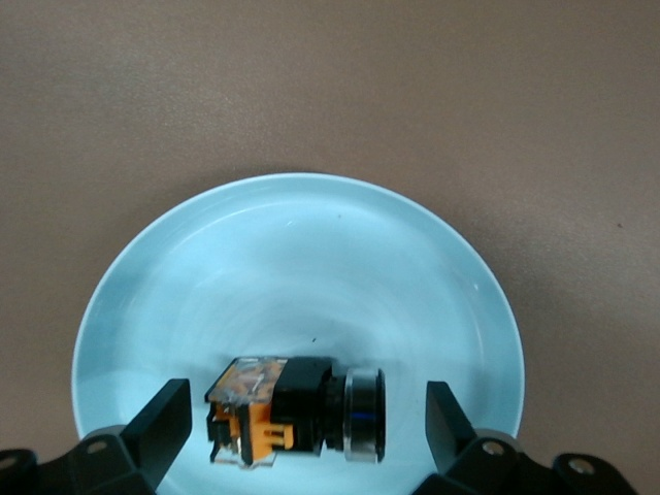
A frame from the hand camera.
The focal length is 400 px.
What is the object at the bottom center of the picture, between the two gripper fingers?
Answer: It looks like an electrical push-button switch with a black and orange body.
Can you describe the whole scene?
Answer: A light blue plate sits on a plain brown surface, with a small black, orange and clear plastic device lying on it. Two black gripper fingers reach in from the bottom corners, one on either side of the device.
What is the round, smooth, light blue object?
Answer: It is a plate.
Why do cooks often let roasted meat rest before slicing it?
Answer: Resting helps the meat hold on to its juices when it is cut.
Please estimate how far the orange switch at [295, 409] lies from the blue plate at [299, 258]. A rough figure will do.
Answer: 2 inches
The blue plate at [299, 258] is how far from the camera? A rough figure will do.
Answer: 7 inches
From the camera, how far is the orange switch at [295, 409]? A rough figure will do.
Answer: 6 inches
